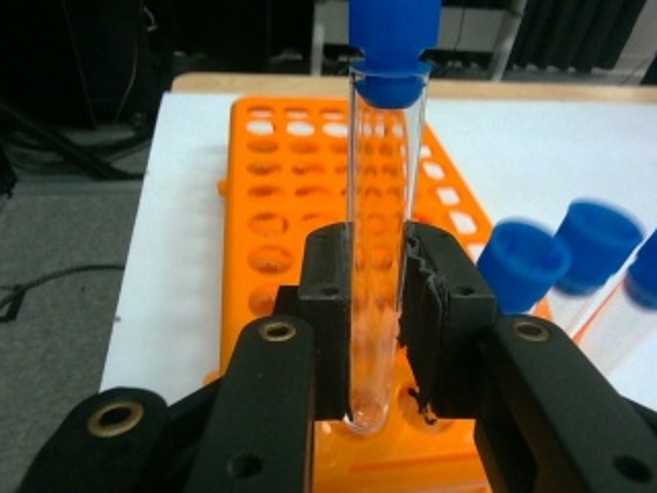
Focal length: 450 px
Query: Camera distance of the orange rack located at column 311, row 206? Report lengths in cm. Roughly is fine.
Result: About 21 centimetres.
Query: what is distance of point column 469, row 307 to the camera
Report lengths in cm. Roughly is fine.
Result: About 7 centimetres.
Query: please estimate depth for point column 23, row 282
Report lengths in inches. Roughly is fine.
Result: About 40 inches.
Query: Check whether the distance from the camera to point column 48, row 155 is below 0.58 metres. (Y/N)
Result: N.
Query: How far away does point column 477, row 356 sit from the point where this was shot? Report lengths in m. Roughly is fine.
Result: About 0.08 metres.
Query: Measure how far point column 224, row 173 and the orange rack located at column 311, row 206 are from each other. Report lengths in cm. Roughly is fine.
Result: About 12 centimetres.
